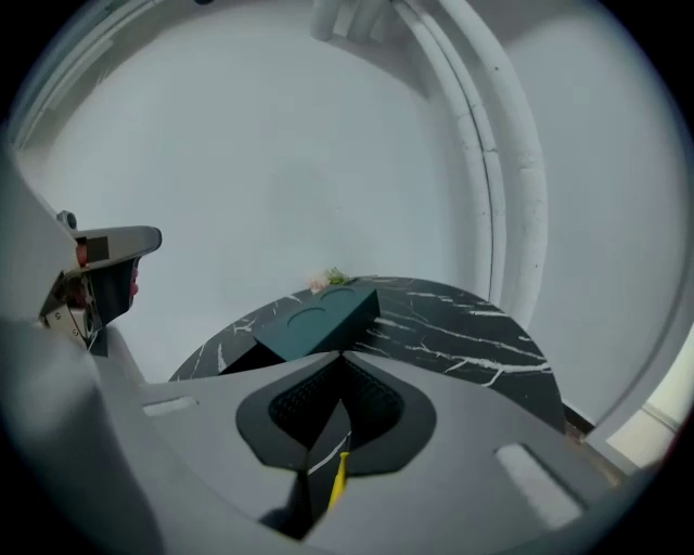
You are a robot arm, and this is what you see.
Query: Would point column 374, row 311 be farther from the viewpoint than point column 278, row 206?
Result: Nope
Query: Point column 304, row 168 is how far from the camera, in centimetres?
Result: 55
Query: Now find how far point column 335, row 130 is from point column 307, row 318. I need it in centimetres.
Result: 70
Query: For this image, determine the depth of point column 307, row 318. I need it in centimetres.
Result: 30
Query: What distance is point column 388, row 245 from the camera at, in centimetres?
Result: 71
